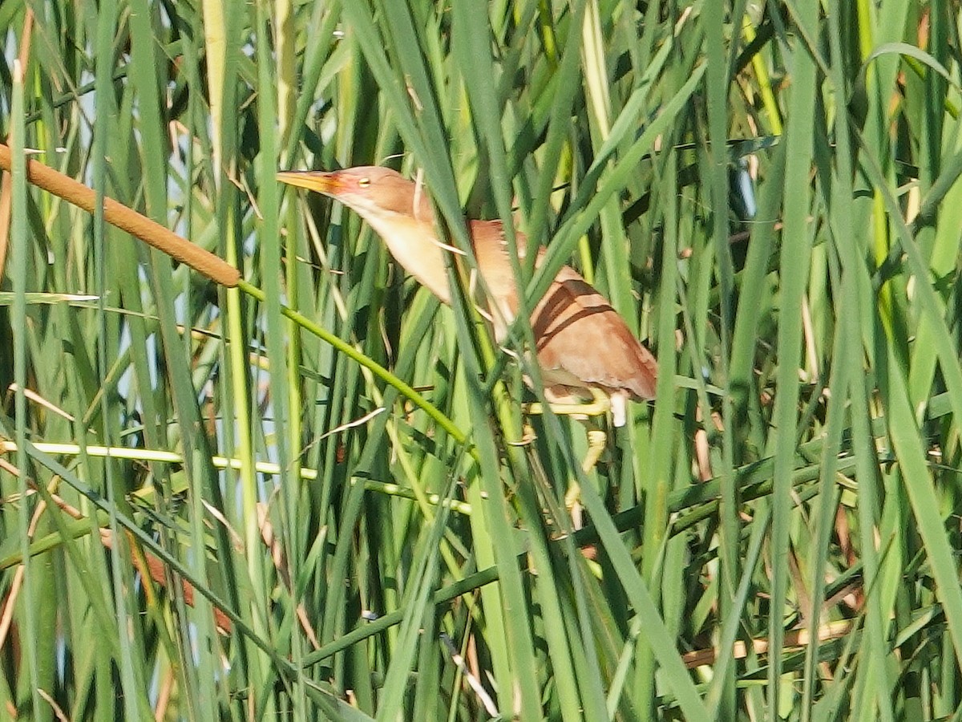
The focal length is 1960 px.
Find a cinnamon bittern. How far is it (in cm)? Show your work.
Location: (557, 318)
Edges: (289, 172), (652, 396)
Size in the image = √((652 - 289)² + (396 - 172)²) = 427 px
Actual size ≈ 32.0 cm
Distance = focal length × actual size / size in the image = 1960 × 32.0 / 427 = 146.9 cm
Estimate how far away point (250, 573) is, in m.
1.14
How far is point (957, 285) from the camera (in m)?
1.16
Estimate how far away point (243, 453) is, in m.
1.13
